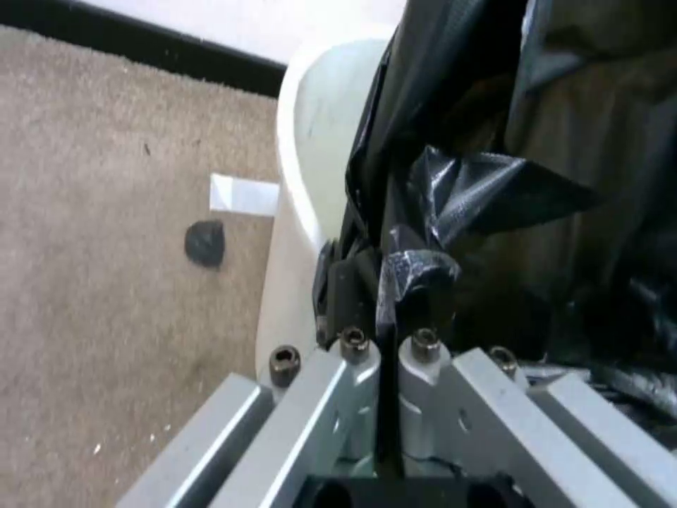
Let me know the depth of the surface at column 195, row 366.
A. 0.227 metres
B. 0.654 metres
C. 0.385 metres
C
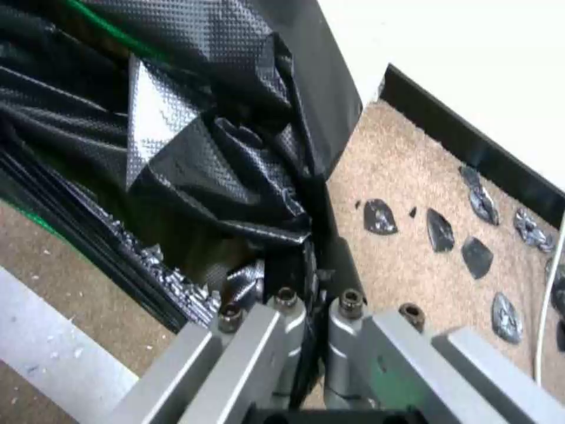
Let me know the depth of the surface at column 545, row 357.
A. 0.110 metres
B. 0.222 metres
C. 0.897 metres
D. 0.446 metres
D
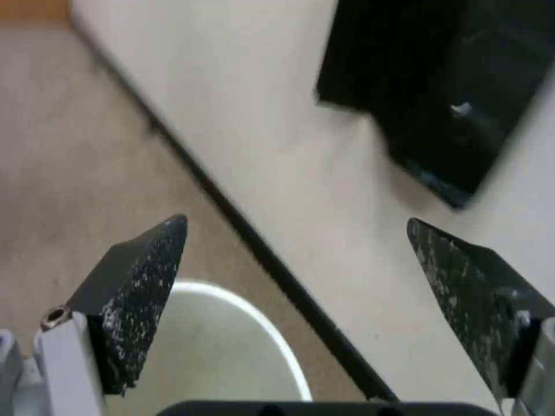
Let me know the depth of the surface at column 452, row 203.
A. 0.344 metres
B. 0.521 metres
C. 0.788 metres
A
